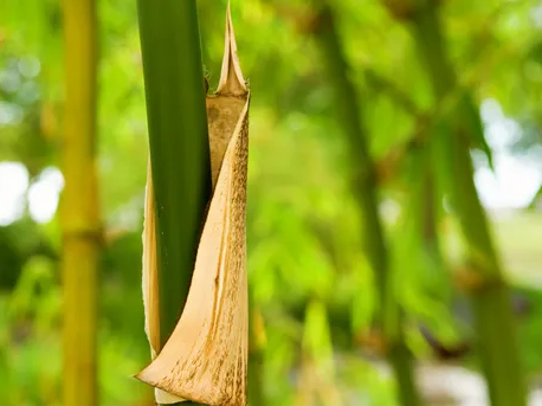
Distance of point 167,203 relative to the tan colored husk located at 215,269? Give it in mm. -> 43
In this picture, how far from the camera is the tan colored husk located at 215,269? Give it in mm. -> 520
Report the depth value at point 225,239. Give it in mm. -> 522
Does the gap between the lens and point 207,387 exceed 300 mm? (yes/no) -> yes
